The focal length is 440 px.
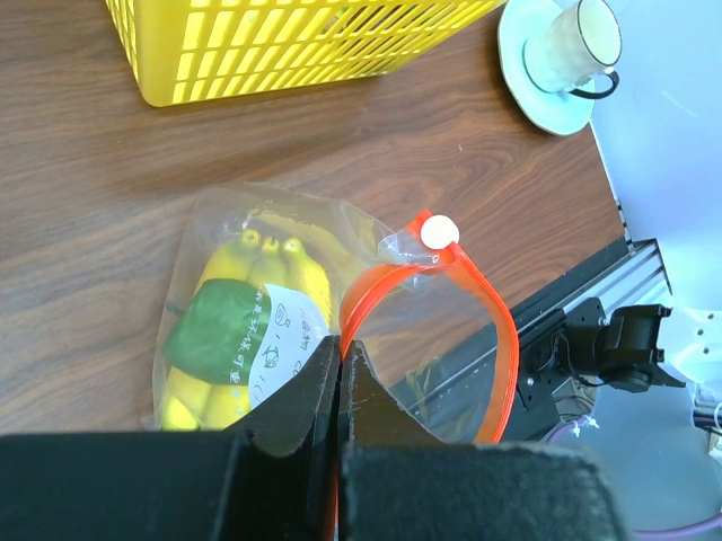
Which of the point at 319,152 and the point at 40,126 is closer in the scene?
the point at 40,126

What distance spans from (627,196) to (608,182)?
0.068m

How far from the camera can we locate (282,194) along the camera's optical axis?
40.4 cm

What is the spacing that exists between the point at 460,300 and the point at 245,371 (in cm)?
28.6

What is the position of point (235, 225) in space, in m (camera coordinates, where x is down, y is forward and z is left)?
(-0.040, 0.367, 0.111)

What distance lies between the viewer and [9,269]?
0.300 metres

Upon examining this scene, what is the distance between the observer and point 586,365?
0.515m

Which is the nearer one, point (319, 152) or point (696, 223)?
point (319, 152)

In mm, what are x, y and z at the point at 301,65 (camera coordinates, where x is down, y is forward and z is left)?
(-168, 352, 54)

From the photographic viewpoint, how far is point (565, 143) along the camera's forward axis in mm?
630

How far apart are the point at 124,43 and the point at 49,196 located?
128 mm

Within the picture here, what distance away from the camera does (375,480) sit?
0.109ft

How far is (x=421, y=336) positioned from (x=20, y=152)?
14.98 inches

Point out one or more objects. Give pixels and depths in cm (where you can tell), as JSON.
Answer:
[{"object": "orange-red zipper", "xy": [501, 322]}, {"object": "saucer", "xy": [513, 56], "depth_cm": 56.6}]

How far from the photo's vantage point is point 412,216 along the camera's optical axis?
1.565ft

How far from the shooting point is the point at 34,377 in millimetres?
301

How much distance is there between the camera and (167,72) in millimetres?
288
